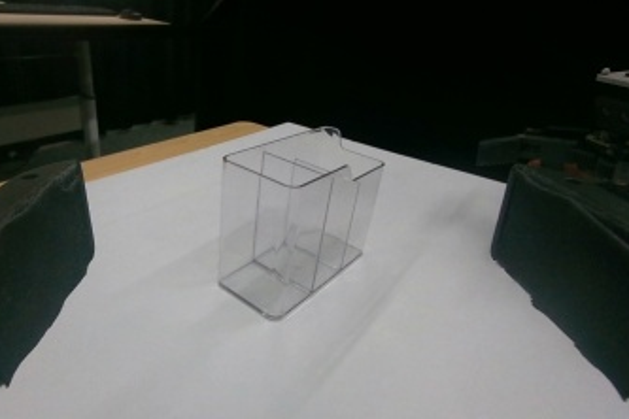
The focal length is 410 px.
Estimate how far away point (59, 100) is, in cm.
163.4
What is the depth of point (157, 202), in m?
0.41
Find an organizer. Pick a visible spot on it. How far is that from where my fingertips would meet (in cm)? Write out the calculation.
Where the fingertips would meet: pixel (299, 215), depth ≈ 11.2 cm
Organizer: pixel (297, 221), depth ≈ 24.6 cm
Forward = object depth − fingertip depth = 24.6 − 11.2 = 13.4 cm
Right of the fingertips ≈ 1.1 cm
Down from the fingertips ≈ 1.2 cm
Total distance = √(forward² + right² + down²) = √(13.4² + 1.1² + 1.2²) = 13.5 cm
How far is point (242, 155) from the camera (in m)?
0.28
